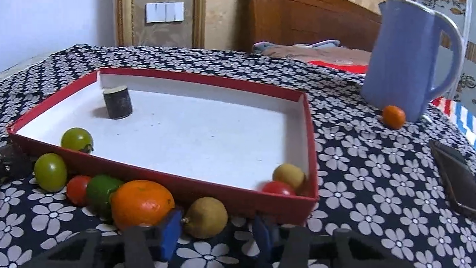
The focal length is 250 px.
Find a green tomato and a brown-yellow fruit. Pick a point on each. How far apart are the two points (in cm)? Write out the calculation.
Green tomato: at (50, 172), depth ~ 17.9 cm
Brown-yellow fruit: at (206, 216), depth ~ 15.1 cm
Offset in the image plane ~ 13.9 cm
Depth offset = 17.9 - 15.1 = 2.8 cm
Straight-line distance = sqrt(offset in the image plane**2 + depth offset**2) = sqrt(13.9**2 + 2.8**2) = 14.2 cm
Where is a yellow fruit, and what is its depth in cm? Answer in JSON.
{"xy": [289, 174], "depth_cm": 19.0}
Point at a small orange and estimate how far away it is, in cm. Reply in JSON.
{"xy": [394, 116], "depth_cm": 32.4}
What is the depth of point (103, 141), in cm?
25.4
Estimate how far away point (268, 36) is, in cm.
117.0
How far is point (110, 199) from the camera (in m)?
0.160
